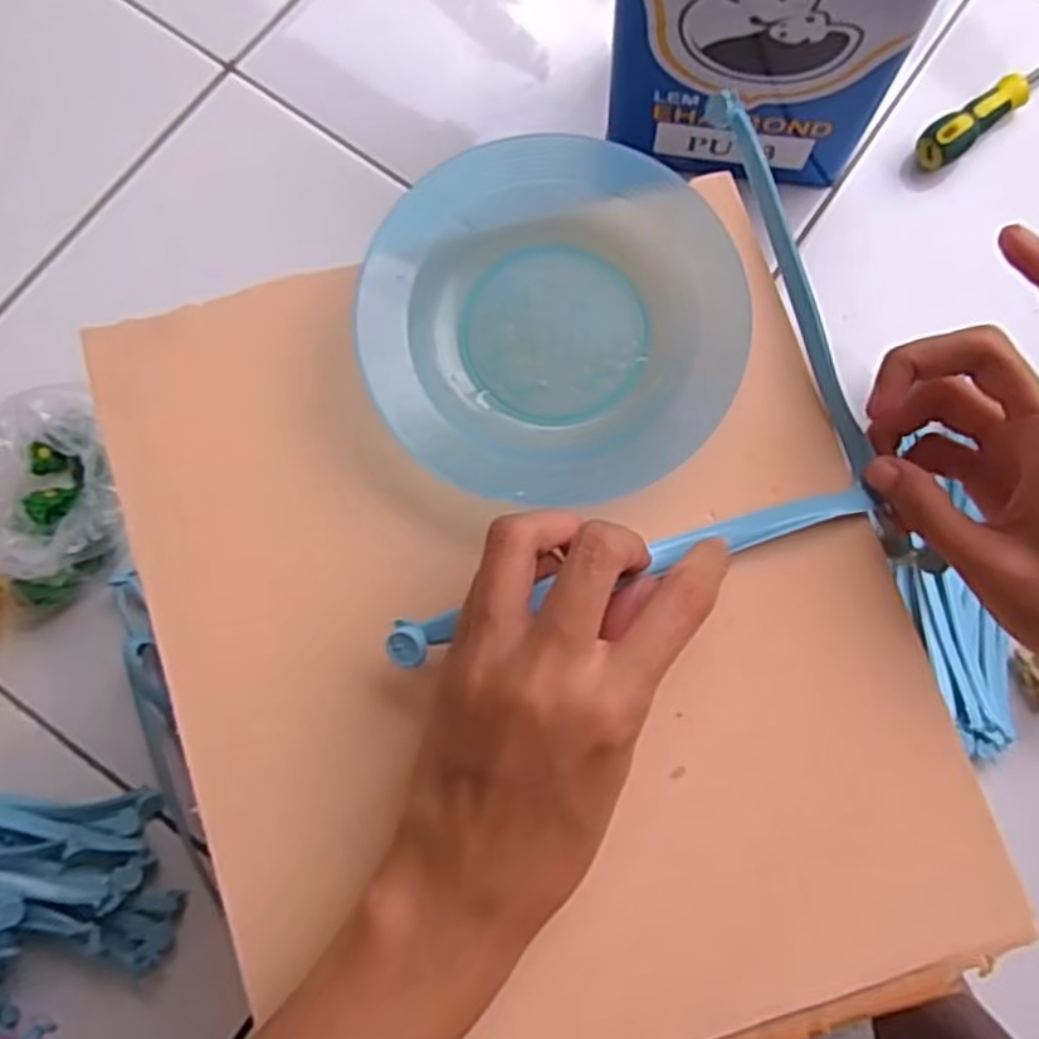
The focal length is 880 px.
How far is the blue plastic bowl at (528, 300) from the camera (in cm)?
30.7
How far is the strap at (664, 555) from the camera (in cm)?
30.3
